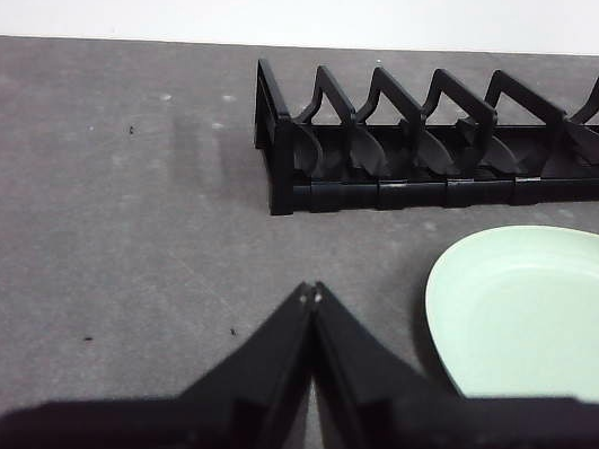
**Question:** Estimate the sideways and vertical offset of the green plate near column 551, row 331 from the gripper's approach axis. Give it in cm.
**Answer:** Move the gripper 13.7 centimetres to the right and 10.4 centimetres down.

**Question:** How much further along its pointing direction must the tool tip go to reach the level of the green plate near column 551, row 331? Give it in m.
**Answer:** Roughly 0.134 metres.

